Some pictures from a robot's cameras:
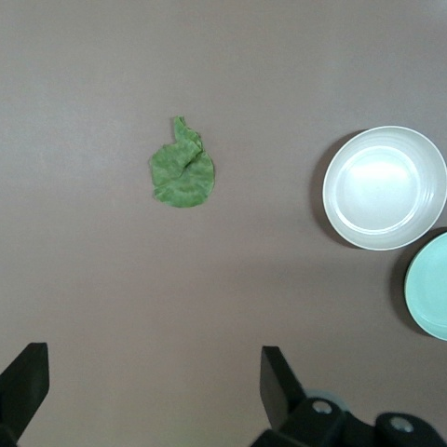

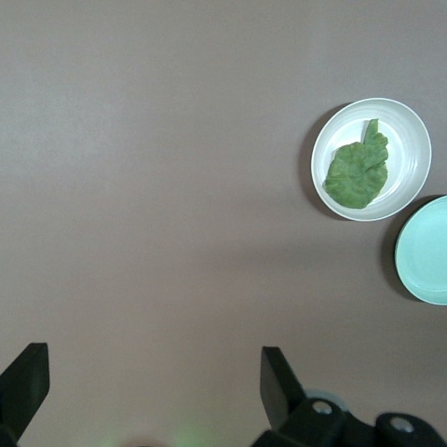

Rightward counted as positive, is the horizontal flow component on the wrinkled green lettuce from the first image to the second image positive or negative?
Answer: positive
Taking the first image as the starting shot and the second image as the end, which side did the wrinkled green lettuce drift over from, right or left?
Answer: left
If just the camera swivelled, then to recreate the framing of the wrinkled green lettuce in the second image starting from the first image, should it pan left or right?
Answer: left
